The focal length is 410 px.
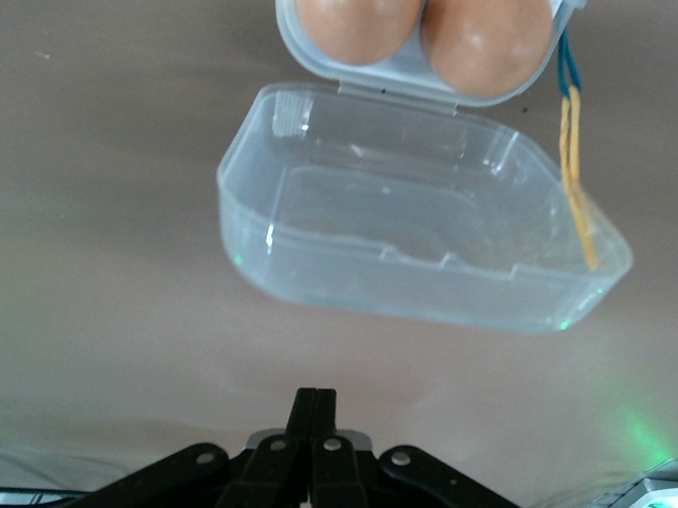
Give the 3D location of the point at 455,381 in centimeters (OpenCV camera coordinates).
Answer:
(10.7, 11.7, 39.0)

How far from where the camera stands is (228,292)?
30.2 centimetres

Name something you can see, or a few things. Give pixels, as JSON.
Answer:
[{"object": "clear lid", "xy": [412, 238]}]

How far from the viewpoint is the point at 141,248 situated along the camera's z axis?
272mm

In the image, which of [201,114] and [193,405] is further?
[193,405]

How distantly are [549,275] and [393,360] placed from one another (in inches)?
6.55

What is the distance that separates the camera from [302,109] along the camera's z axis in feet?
0.662

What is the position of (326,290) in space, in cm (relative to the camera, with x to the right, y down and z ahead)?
(-0.9, 1.8, 22.6)

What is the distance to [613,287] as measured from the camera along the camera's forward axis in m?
0.296

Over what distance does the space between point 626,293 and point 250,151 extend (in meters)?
0.284

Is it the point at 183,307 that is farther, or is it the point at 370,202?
the point at 183,307

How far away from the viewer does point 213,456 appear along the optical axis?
0.359ft

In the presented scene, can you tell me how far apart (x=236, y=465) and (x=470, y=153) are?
182 mm

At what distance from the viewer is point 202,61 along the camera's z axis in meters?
0.190

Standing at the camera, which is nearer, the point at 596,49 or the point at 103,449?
the point at 596,49

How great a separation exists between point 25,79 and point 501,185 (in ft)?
0.815

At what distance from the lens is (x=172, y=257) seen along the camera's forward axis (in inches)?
10.95

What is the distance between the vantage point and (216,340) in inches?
13.50
